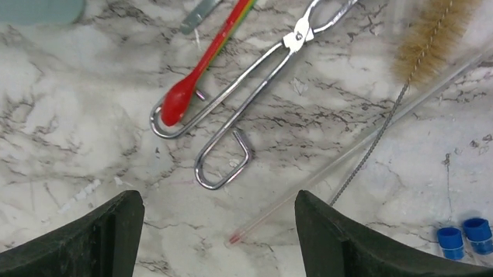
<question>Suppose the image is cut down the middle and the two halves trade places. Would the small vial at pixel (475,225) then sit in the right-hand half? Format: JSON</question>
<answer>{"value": "no"}</answer>
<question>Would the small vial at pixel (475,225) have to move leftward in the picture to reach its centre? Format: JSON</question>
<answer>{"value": "yes"}</answer>
